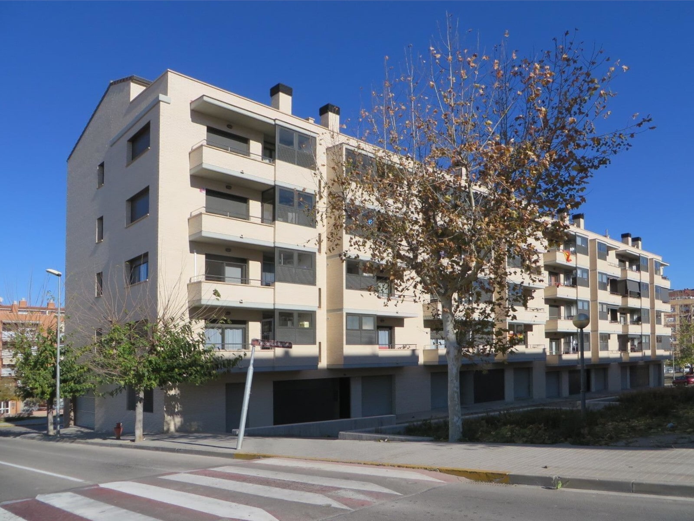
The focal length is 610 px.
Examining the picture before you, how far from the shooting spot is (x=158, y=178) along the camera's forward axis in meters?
24.9

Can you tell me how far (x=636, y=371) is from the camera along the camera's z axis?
6394 centimetres

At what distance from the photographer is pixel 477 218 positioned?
1448cm

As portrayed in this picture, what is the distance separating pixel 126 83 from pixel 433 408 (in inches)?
956

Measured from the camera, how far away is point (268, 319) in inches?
1075

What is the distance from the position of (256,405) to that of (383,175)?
1500 cm

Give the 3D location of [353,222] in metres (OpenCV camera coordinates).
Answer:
(0.17, -0.97, 15.78)

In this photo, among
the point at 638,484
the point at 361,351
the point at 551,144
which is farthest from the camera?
the point at 361,351

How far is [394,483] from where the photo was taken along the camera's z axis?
9789mm

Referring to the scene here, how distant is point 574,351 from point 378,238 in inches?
1581

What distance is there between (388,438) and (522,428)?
3378mm

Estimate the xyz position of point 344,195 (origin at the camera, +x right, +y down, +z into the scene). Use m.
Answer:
(-0.07, -1.68, 15.70)

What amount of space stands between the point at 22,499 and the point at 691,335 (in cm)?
8270

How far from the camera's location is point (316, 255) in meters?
28.9

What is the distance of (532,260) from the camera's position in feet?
46.4

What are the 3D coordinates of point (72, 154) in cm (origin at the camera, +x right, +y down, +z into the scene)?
(-1565, -605, 3488)

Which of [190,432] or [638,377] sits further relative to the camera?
[638,377]

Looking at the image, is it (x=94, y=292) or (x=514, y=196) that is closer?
(x=514, y=196)

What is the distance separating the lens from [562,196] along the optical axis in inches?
559

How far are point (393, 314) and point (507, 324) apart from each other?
1122 centimetres

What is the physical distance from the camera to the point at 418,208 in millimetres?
15398

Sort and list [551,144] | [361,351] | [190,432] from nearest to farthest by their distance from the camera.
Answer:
[551,144]
[190,432]
[361,351]

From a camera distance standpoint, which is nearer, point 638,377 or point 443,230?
point 443,230
